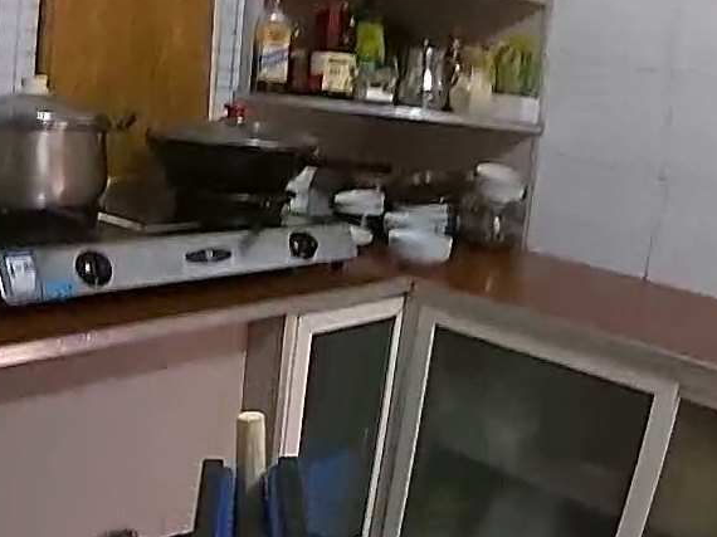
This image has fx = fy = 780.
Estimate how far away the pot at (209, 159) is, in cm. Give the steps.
Physical size ≈ 29.1 cm
Edge pixels: (152, 150), (315, 150)
Size in pixels = 315 − 152 = 163 px
Depth = focal length × physical size / size in pixels = 780 × 29.1 / 163 = 139.3 cm
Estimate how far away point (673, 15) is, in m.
1.516
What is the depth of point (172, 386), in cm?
119.4
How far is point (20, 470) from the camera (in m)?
1.022
